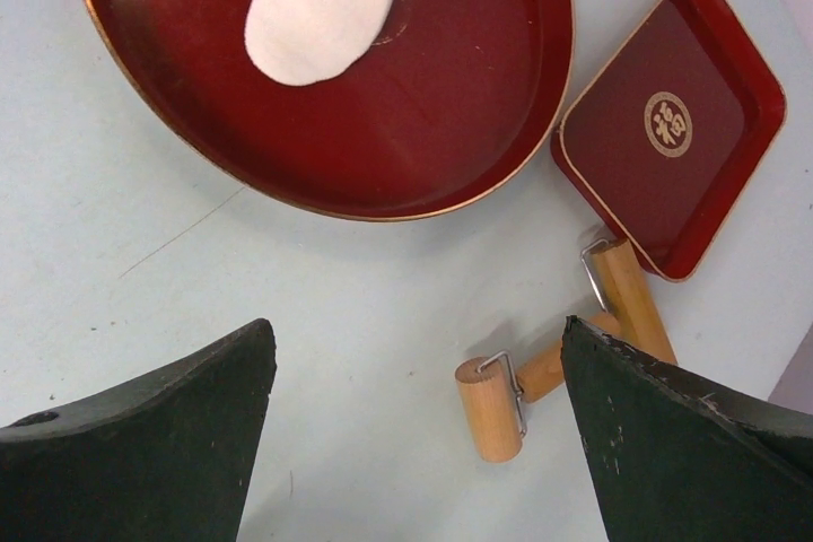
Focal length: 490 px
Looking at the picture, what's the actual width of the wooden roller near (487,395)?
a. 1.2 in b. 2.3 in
a
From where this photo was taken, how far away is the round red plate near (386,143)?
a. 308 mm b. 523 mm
a
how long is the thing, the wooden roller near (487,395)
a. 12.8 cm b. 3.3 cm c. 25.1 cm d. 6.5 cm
d
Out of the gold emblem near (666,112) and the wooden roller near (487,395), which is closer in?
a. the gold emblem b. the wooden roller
b
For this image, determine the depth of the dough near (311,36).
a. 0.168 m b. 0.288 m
b
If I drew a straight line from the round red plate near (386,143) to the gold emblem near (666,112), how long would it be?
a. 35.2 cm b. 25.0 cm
b
